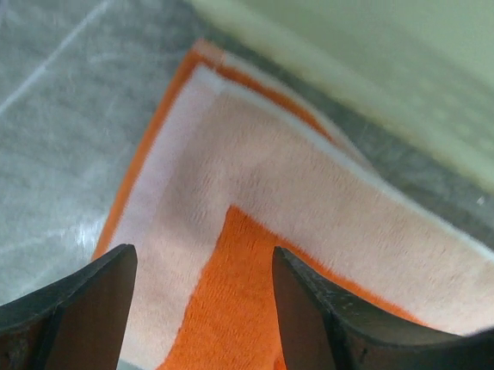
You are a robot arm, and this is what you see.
From the tips of the fingers, how far forward along the approach axis is the orange towel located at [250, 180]? Report lengths in centimeters.
4.6 cm.
Does the ray from the fingers go within 3.8 cm of the orange towel?
Yes.
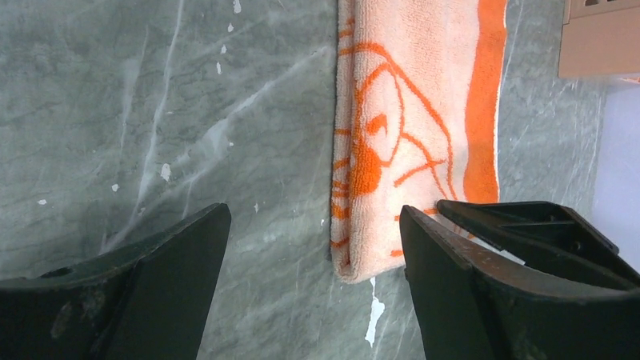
From the tips of the fingers, how far forward along the approach axis is the towel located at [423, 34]? Report lengths in centimeters.
12.1 cm.
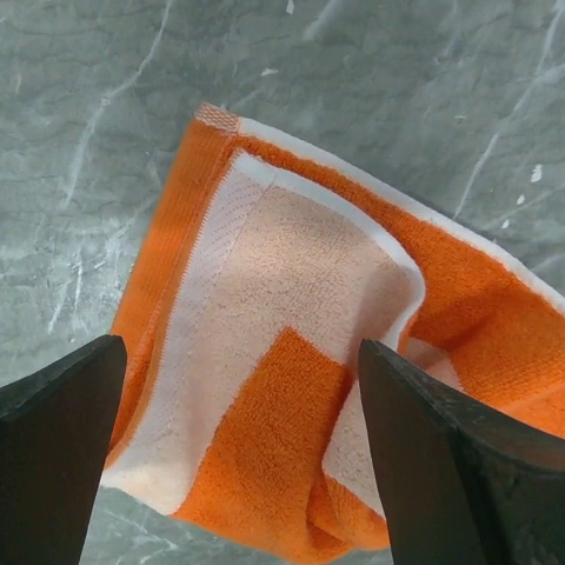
From the tips of the fingers, how far forward along the approach axis is the orange towel located at [298, 261]? Report lengths in centimeters.
4.7 cm.
